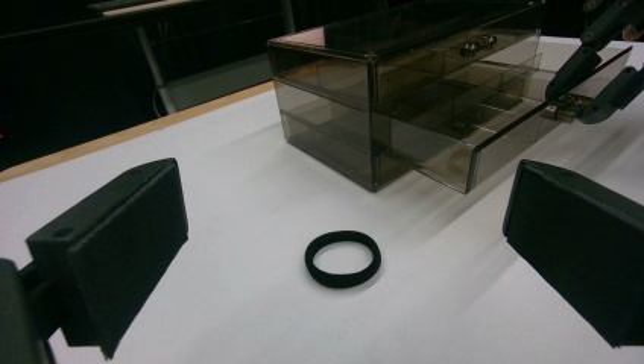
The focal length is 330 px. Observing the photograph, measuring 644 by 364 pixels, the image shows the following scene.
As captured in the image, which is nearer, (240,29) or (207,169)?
(207,169)

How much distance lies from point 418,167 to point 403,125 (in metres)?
0.03

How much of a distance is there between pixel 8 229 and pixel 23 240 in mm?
30

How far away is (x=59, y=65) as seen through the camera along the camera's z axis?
151.4 cm

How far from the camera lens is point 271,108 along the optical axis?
0.44m

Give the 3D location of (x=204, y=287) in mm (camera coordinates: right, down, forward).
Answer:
(-73, 65, 203)

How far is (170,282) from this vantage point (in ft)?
0.69

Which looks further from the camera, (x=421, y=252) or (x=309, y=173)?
(x=309, y=173)

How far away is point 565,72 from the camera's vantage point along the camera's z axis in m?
0.24

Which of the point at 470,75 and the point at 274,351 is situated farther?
the point at 470,75

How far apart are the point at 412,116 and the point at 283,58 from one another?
0.396 ft

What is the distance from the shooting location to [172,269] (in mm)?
218

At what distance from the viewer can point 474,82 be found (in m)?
0.28

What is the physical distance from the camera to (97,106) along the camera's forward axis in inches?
64.39

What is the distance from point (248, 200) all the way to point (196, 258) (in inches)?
2.55

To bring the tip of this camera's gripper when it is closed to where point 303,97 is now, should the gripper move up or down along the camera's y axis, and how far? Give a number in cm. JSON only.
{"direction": "up", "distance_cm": 6.8}

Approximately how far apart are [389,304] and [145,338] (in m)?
0.14

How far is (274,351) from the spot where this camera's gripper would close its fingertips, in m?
0.11

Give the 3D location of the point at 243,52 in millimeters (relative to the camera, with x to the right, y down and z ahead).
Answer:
(-480, -796, 2010)

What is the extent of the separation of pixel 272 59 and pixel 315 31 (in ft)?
0.16

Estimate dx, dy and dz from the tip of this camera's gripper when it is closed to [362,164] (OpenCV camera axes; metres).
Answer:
(0.026, -0.009, 0.148)

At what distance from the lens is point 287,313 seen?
18.2 centimetres

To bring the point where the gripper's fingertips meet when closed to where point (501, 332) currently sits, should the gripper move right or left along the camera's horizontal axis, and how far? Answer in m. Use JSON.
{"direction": "right", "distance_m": 0.083}

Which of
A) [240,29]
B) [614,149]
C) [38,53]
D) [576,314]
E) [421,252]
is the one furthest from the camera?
[240,29]

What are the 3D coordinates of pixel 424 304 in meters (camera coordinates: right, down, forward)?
(0.055, 0.066, 0.177)

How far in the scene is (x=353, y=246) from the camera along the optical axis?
8.56 inches

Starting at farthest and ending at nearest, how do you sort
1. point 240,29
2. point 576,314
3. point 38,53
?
point 240,29 > point 38,53 > point 576,314
